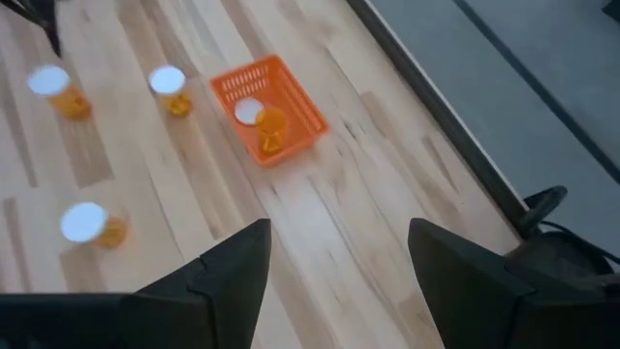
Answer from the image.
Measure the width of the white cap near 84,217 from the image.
roughly 47 mm
